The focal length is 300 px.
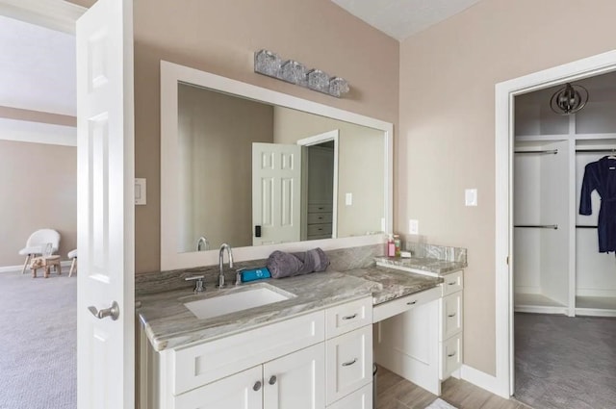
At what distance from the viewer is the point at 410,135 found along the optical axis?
8.65 ft

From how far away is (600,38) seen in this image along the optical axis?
66.3 inches

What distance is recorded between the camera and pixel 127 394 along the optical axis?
1.07 m

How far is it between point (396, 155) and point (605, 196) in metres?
2.90

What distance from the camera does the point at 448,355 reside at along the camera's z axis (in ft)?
6.95

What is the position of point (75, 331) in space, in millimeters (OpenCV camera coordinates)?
(-2370, 1296, 3076)

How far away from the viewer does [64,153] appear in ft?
20.4

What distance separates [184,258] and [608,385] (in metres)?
3.03

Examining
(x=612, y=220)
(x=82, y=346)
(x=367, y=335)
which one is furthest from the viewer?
(x=612, y=220)

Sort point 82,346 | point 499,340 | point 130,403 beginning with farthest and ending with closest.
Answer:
point 499,340 → point 82,346 → point 130,403

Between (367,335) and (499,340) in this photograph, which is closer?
(367,335)

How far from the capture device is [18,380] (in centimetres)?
220

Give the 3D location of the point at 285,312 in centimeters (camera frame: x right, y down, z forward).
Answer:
(-9, 45, 127)

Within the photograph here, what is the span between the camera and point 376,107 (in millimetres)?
2533

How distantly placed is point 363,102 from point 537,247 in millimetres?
3270

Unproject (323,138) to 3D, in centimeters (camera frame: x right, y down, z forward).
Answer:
(12, -49, 223)

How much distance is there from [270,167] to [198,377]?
4.13 ft

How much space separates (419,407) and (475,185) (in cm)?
156

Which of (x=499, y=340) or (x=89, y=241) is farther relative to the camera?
(x=499, y=340)

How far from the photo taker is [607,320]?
3359 millimetres

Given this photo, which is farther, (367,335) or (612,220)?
(612,220)

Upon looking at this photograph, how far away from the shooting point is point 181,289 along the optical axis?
5.09 ft

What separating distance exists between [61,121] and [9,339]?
12.2ft
